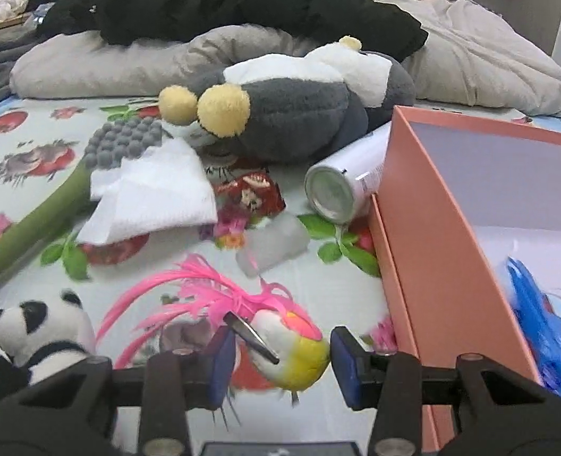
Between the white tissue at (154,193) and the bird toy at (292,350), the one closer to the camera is the bird toy.
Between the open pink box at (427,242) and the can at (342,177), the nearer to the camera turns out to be the open pink box.
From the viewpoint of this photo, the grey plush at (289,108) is 0.349 m away.
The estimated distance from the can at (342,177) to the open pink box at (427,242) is 0.129 m.
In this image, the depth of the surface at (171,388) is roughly 0.084 m.
